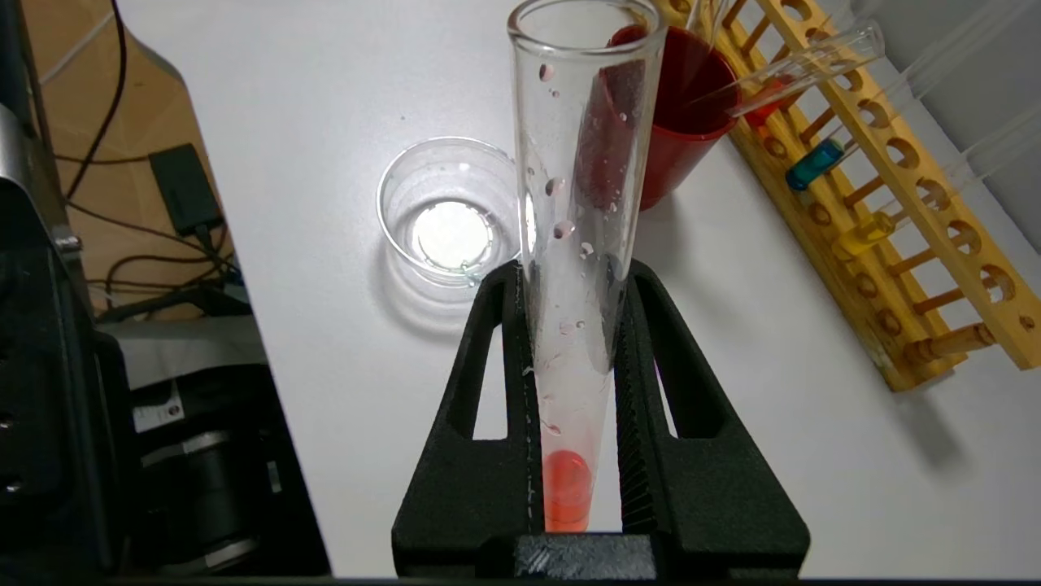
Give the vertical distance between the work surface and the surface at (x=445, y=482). About 17.3cm
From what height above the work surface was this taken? About 29.1cm
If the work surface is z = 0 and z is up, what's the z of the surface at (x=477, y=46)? About 0.0cm
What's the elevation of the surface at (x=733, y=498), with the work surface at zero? About 19.1cm
